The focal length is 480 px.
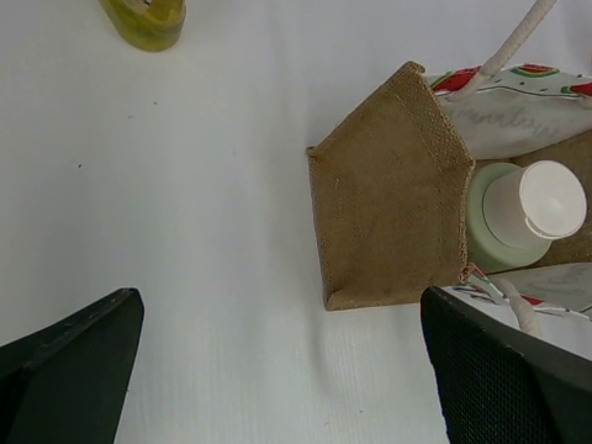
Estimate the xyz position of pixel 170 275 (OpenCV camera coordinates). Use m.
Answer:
(-0.094, 0.041, 0.358)

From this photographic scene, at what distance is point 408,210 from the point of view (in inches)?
11.86

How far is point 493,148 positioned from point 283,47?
0.208m

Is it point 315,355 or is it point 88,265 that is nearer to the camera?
point 88,265

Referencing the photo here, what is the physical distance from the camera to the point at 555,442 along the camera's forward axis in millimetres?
76

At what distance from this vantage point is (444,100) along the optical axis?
1.026ft

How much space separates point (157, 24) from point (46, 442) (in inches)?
13.32

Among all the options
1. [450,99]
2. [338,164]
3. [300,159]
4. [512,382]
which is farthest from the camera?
[300,159]

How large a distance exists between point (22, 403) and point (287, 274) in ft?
1.017

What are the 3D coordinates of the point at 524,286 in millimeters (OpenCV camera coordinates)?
(178, 51, 381)

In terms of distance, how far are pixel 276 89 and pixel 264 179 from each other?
3.32 inches

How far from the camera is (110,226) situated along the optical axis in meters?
0.352

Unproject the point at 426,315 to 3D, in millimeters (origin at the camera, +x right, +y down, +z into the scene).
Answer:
(39, 28, 145)

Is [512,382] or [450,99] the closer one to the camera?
[512,382]

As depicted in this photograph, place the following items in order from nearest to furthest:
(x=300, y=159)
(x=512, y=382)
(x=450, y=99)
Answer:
1. (x=512, y=382)
2. (x=450, y=99)
3. (x=300, y=159)

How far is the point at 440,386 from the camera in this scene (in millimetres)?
132

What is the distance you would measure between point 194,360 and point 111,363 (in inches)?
9.40

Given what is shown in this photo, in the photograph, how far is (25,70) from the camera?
1.179 ft

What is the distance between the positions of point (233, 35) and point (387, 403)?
0.339 metres

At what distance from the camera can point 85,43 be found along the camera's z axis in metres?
0.379

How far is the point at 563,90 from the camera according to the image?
0.332 meters

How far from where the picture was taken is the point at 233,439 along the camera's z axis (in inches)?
13.60

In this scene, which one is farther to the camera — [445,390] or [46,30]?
[46,30]
